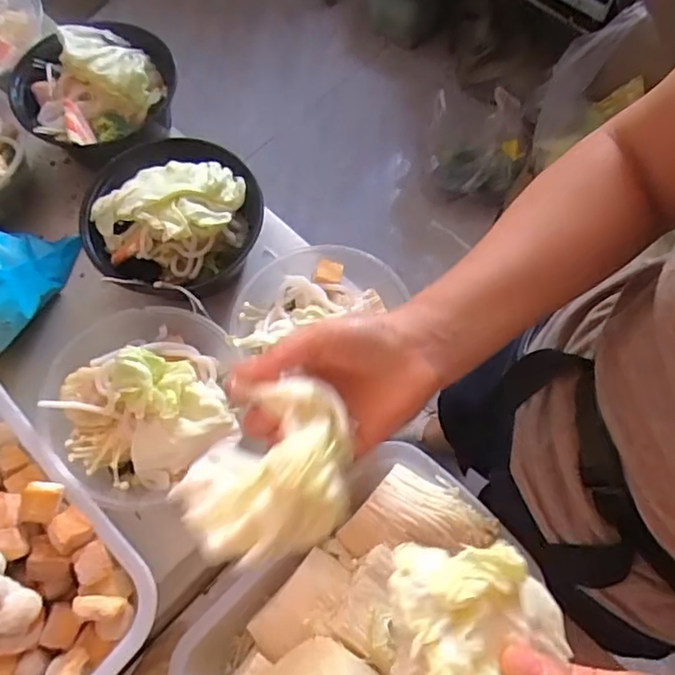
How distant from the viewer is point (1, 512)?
0.442 meters

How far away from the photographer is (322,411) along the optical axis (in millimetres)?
341

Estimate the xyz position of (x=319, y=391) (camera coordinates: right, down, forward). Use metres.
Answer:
(-0.011, 0.032, 0.345)

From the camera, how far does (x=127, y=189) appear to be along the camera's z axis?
0.538m

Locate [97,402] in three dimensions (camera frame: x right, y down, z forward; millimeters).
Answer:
(-203, 54, 506)

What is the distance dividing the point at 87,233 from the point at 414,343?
1.149ft

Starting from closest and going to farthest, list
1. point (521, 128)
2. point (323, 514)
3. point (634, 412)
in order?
point (323, 514)
point (634, 412)
point (521, 128)

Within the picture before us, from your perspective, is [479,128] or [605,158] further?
[479,128]

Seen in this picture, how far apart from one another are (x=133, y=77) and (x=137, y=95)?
0.062ft

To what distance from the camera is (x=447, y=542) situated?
51.2 cm

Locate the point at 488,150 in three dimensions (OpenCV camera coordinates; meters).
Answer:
(0.410, -0.506, 1.542)

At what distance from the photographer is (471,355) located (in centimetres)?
37.5

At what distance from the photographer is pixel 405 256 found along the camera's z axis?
5.903 feet

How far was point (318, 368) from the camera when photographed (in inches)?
13.97

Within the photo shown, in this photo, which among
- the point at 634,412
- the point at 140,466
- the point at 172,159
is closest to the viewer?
the point at 634,412

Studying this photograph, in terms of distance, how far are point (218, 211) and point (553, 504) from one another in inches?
15.08

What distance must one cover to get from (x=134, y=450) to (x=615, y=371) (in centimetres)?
37.9

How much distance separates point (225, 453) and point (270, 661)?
259 mm

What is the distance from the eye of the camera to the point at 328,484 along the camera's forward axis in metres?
0.321

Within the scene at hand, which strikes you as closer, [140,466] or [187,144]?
[140,466]

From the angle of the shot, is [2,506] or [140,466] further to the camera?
[140,466]

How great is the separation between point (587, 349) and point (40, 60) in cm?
64.1

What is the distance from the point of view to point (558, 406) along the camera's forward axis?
0.455 meters
